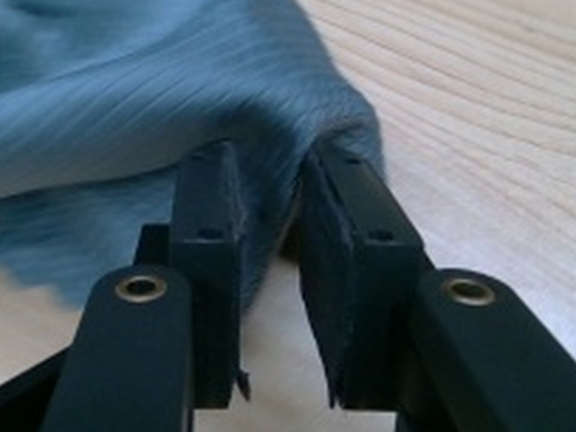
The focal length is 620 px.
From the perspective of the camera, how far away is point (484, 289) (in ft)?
0.25

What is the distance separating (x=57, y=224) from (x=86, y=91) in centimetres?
3.6

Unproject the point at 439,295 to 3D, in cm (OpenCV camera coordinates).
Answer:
(1.7, 0.9, 7.4)

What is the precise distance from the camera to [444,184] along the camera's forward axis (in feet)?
0.51

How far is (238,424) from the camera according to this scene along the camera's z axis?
129 mm

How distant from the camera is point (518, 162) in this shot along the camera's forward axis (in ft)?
0.52

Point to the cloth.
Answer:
(46, 77)

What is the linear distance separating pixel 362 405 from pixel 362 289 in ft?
0.05

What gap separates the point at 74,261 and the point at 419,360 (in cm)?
8.2

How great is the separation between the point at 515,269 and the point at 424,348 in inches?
3.29

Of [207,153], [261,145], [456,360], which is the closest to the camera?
[456,360]

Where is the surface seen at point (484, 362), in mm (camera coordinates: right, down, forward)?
(19, 14, 63)

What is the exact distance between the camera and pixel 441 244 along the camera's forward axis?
0.487 feet

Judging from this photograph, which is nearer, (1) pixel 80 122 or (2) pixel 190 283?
(2) pixel 190 283

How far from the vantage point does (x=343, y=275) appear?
8.2 centimetres

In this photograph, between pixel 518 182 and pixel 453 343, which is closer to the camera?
pixel 453 343

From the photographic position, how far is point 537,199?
155mm

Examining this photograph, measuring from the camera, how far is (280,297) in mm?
134
